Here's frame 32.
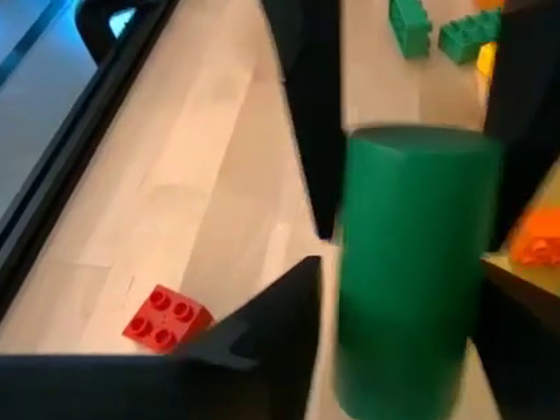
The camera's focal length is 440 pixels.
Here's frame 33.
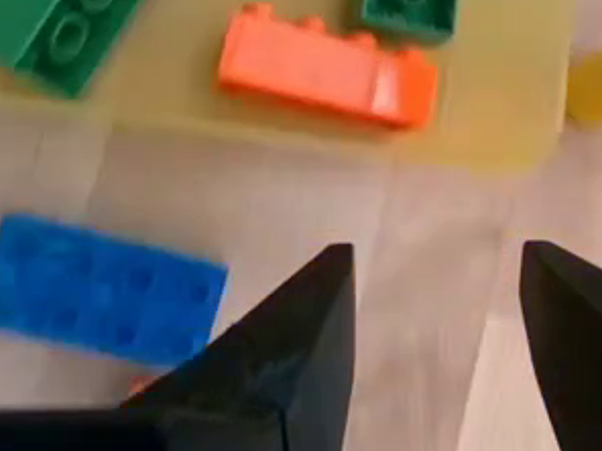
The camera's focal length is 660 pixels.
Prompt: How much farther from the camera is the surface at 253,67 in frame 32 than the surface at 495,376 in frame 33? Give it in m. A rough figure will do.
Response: 0.14

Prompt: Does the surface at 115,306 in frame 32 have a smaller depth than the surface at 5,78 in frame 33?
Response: no

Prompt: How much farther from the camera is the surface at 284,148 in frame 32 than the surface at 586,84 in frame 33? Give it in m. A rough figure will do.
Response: 0.10

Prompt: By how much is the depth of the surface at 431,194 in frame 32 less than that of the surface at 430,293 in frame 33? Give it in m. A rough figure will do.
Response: 0.16

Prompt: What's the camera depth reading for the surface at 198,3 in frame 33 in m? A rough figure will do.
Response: 0.21

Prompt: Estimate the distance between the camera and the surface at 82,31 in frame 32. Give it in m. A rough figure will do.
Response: 0.42

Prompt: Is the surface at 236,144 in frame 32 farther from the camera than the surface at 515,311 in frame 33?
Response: yes

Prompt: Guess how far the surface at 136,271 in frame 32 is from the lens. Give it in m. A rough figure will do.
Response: 0.29

